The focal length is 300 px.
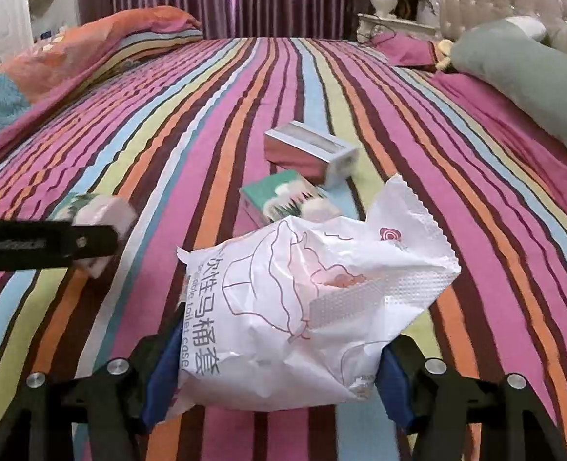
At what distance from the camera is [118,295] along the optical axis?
0.602ft

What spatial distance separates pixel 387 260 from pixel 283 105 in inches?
15.61

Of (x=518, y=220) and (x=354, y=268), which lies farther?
(x=518, y=220)

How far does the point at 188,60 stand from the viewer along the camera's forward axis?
76.2 centimetres

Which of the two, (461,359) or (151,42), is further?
(151,42)

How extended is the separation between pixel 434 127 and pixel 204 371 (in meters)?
0.460

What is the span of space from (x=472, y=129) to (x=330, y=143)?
1.078ft

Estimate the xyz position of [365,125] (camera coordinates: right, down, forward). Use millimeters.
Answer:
(114, -146, 388)

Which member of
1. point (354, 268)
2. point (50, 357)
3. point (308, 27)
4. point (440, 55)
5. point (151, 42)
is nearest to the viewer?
point (354, 268)

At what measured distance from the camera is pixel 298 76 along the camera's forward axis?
570mm

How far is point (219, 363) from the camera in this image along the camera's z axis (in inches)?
3.27

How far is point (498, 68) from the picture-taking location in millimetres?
374

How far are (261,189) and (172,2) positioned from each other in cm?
263.5

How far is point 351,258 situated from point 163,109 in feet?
1.480

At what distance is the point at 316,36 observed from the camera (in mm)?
2083

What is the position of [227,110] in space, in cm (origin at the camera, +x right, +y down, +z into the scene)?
(-8.3, -17.9, 41.7)

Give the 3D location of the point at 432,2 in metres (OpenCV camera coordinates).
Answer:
(0.877, -1.327, 1.207)

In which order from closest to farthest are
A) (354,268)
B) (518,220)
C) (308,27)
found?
(354,268)
(518,220)
(308,27)

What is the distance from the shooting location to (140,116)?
0.415 metres

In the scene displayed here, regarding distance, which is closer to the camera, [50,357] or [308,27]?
[50,357]

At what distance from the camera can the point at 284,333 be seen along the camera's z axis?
82 millimetres

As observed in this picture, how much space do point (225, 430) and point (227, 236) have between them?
0.141 metres

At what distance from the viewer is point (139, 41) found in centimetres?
75.9
